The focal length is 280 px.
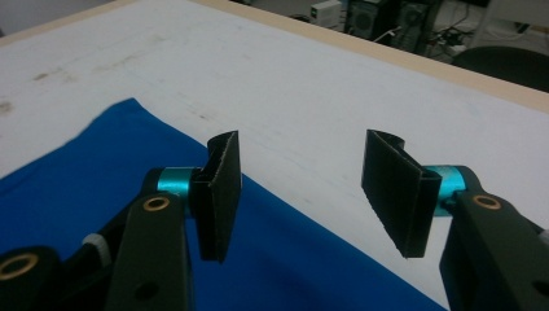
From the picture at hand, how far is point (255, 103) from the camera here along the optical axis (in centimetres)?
30.3

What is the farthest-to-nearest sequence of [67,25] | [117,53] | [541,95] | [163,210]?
[67,25]
[117,53]
[541,95]
[163,210]

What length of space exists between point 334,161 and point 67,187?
0.724 ft

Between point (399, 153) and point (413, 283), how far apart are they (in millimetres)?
127

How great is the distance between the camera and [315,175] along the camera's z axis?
0.234 meters

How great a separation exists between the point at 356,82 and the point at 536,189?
0.616ft

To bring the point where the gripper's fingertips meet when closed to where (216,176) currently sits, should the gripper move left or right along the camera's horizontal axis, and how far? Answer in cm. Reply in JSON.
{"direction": "left", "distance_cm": 2.5}

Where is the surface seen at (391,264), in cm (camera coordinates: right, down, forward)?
(7.6, 7.1, 18.1)

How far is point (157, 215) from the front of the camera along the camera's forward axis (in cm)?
6.6

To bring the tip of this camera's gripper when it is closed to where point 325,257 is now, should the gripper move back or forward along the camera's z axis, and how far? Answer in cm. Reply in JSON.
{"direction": "forward", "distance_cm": 6.3}

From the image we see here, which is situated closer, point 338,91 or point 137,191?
point 137,191

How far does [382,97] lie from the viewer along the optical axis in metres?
0.302

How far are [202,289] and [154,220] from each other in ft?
0.422

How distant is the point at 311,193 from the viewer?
221mm

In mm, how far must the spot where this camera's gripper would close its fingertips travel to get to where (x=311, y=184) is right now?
118

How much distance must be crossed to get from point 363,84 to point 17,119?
377mm

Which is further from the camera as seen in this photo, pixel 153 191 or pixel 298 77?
pixel 298 77

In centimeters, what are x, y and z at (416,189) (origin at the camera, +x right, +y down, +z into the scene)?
(3.9, 1.0, 7.8)

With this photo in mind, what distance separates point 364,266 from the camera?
6.88 inches

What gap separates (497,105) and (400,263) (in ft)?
0.714

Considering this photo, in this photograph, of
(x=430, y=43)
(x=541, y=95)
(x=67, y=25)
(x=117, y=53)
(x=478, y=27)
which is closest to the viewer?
(x=541, y=95)

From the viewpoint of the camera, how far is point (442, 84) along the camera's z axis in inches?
12.35

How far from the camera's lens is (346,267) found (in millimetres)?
172

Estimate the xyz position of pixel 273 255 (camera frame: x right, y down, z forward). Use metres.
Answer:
(0.000, 0.065, 0.182)

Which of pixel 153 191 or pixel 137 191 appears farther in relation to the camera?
pixel 137 191

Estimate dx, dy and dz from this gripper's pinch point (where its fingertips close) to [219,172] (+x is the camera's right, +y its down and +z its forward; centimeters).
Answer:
(-2.5, -0.1, -2.9)

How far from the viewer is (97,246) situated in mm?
66
